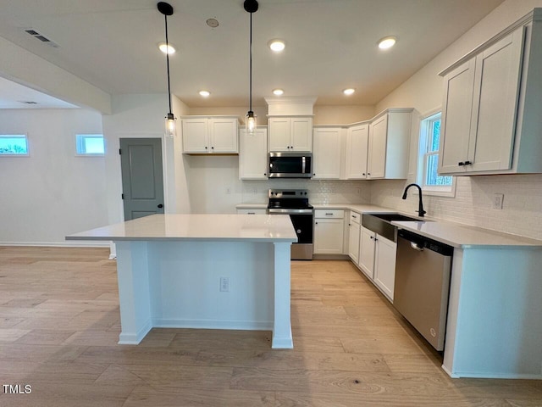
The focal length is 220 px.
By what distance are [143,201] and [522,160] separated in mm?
4403

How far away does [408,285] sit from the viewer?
1920mm

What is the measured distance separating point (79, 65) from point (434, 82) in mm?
4274

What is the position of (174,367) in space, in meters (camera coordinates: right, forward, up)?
(-0.69, 1.57, -1.17)

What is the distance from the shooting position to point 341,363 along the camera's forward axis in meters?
1.62

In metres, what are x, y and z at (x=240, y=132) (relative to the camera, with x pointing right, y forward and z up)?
(-0.53, 3.86, 1.24)

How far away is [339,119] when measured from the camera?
4.14 m

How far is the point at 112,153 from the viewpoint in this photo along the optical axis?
3.64 m

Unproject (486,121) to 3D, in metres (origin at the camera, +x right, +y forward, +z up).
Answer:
(1.52, 1.55, 0.58)

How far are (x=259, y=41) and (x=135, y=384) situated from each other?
119 inches

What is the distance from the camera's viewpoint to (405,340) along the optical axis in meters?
1.86

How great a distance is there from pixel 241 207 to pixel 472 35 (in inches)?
131

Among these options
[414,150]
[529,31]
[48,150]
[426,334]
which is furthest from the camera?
[48,150]

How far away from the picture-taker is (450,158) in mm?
1896

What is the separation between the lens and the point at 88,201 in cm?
439

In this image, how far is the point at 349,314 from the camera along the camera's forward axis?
2238 mm

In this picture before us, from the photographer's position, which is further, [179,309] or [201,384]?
[179,309]

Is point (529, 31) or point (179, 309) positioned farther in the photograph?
point (179, 309)

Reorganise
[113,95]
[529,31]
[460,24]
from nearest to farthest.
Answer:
[529,31]
[460,24]
[113,95]

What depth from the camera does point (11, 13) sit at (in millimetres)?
1888

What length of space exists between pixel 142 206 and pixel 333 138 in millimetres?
3463

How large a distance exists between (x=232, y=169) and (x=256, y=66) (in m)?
1.94

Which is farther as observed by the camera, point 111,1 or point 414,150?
point 414,150
